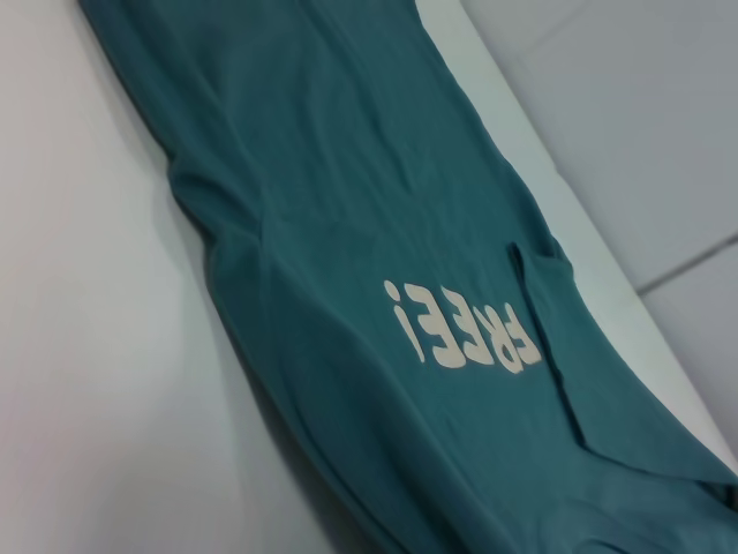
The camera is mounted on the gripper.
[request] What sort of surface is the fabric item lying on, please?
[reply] A smooth, pale surface
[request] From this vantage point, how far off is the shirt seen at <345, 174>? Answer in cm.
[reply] Approximately 40.6 centimetres
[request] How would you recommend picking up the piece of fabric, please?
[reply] Gently pinch a raised fold or loose edge of the cloth and lift it slowly.
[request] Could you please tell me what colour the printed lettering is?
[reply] Off-white
